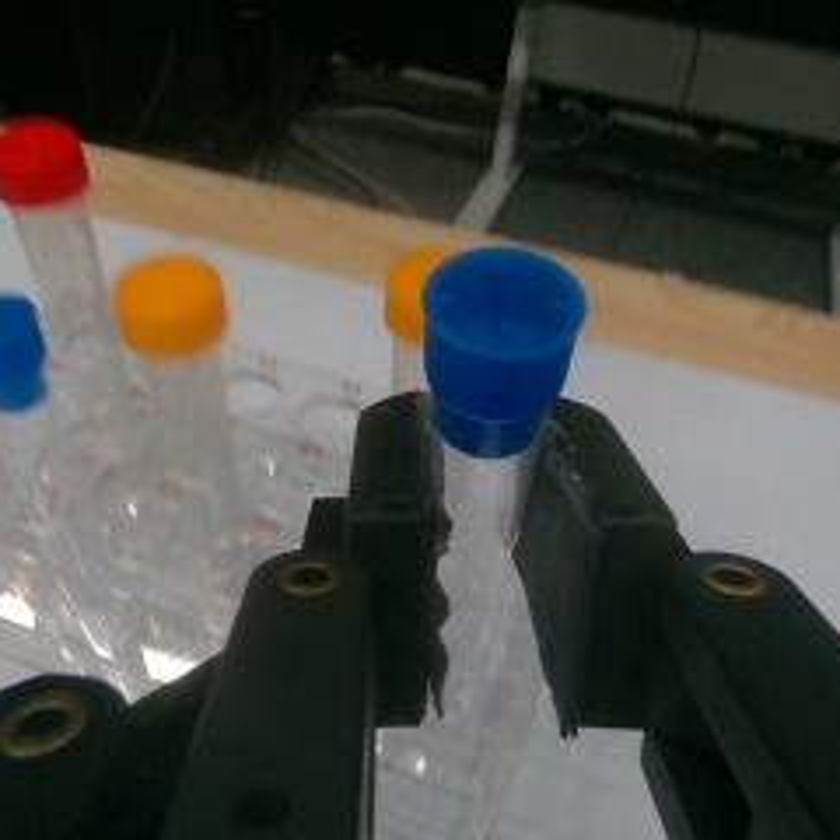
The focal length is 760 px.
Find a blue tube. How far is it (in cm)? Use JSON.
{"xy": [498, 376], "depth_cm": 6.4}
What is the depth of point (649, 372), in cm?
32.5
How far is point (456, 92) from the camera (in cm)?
206.5
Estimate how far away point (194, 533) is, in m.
0.166
